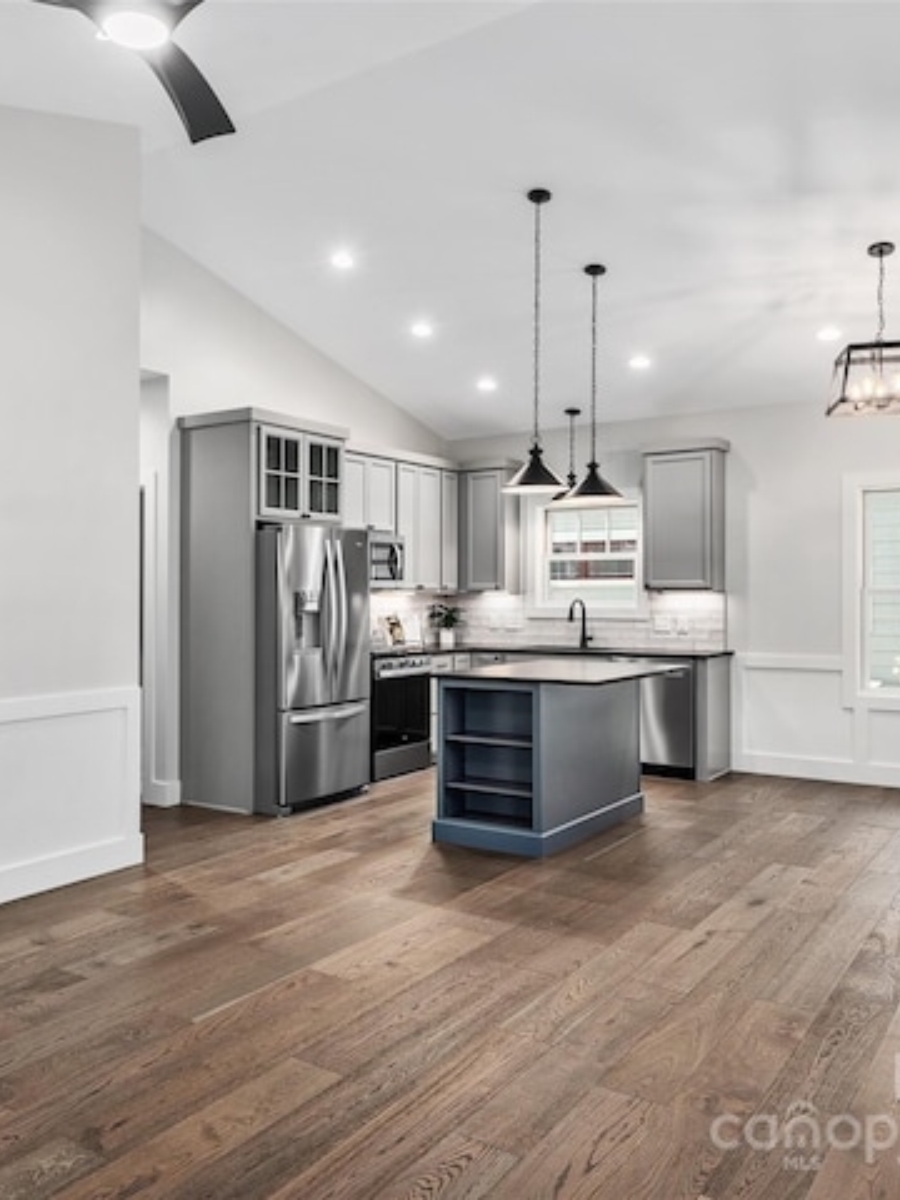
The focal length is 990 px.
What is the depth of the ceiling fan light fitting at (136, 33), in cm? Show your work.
Opposite edges: (101, 21), (170, 38)
True span ~ 17.4 cm
Apparent span = sqrt((170 - 101)**2 + (38 - 21)**2) = 71 px
Depth = focal length * true span / apparent span = 990 * 17.4 / 71 = 242.6 cm
